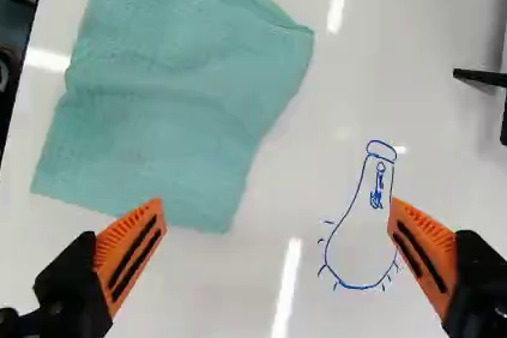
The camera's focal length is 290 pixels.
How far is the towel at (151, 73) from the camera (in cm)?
24.1
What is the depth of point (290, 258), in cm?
29.6
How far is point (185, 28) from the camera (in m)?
0.25
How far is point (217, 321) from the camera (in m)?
0.27
